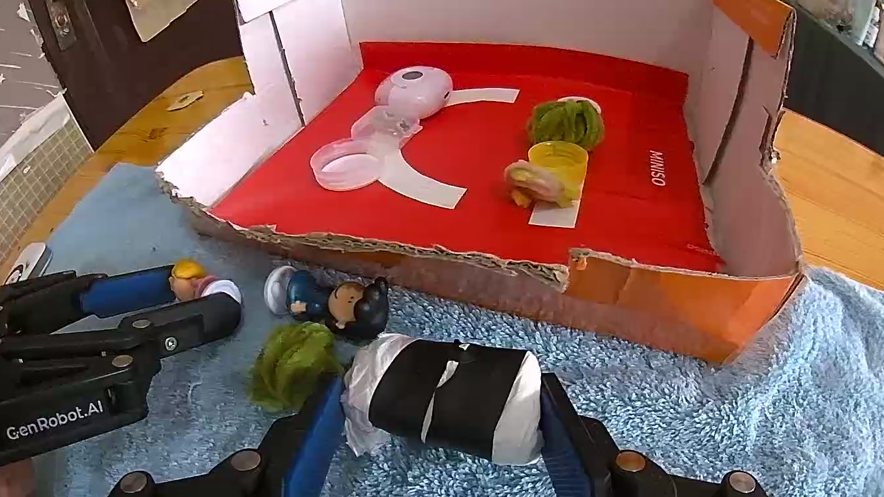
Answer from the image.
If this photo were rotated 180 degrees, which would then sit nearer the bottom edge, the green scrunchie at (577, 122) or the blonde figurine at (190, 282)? the green scrunchie
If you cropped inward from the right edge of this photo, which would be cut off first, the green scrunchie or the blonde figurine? the green scrunchie
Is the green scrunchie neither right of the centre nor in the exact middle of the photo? no
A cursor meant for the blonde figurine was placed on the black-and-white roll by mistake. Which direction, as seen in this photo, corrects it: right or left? left
